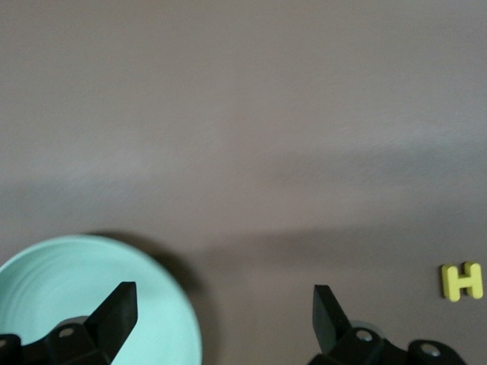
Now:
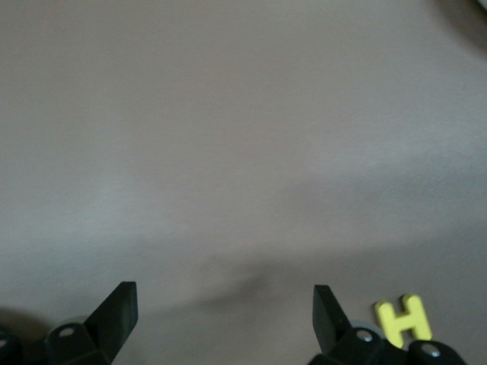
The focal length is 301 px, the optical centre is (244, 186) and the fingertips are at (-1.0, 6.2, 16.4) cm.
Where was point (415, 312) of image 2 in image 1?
[474, 276]
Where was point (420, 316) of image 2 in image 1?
[477, 279]
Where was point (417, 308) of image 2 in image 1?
[476, 273]
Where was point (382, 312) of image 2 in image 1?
[448, 272]
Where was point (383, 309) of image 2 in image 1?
[450, 270]
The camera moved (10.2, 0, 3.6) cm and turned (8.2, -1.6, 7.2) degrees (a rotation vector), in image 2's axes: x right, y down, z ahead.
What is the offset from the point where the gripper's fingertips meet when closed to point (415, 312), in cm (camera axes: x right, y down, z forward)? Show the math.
Same point in image 1: (474, 276)
Lens distortion: small
Without the rotation = (474, 276) rotated by (-8.2, 1.6, -7.2) degrees = (512, 295)
Disparity in x = 512 − 415 = 97 px
Pixels from centre = 512 − 244 = 268 px
Depth = (focal length × move right − pixels from centre × move ahead) / disparity = (301 × 10.2 − 268 × 3.6) / 97 = (3070.2 − 964.8) / 97 = 2105.4 / 97 = 21.7 cm
Right of the camera ≈ 12.5 cm
Down from the camera ≈ 9.2 cm
Offset = (right, down, depth) − fingertips = (12.5, 9.2, 21.7) − (-1.0, 6.2, 16.4) = (13.5, 3.0, 5.3) cm
Between the fingers? no
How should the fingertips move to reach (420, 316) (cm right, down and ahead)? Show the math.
Same point in image 1: (477, 279)
Lens distortion: small
Without the rotation = (477, 279) rotated by (-8.2, 1.6, -7.2) degrees = (517, 298)
Disparity in x = 517 − 420 = 97 px
Pixels from centre = 517 − 244 = 273 px
Depth = (focal length × move right − pixels from centre × move ahead) / disparity = (301 × 10.2 − 273 × 3.6) / 97 = (3070.2 − 982.8) / 97 = 2087.4 / 97 = 21.5 cm
Right of the camera ≈ 12.7 cm
Down from the camera ≈ 9.5 cm
Offset = (right, down, depth) − fingertips = (12.7, 9.5, 21.5) − (-1.0, 6.2, 16.4) = (13.7, 3.3, 5.1) cm
Between the fingers? no
